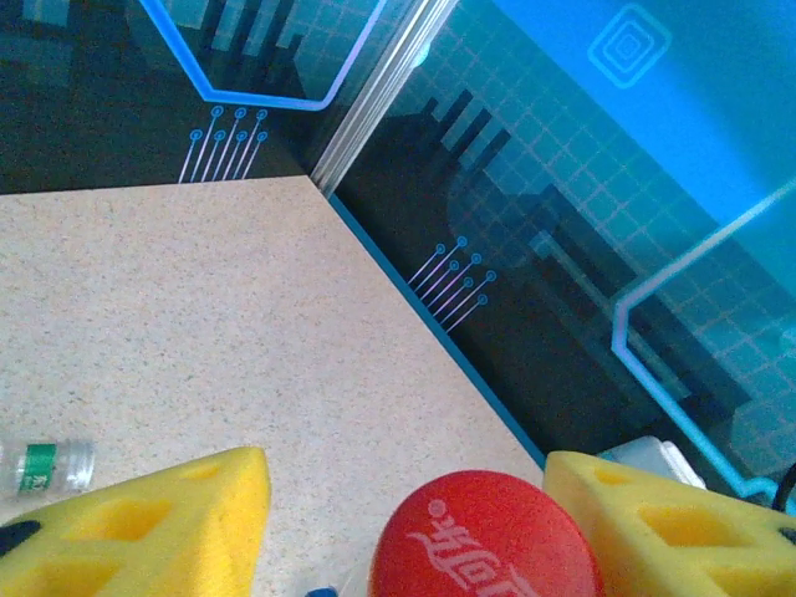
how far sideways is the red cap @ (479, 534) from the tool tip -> right 1.1 centimeters
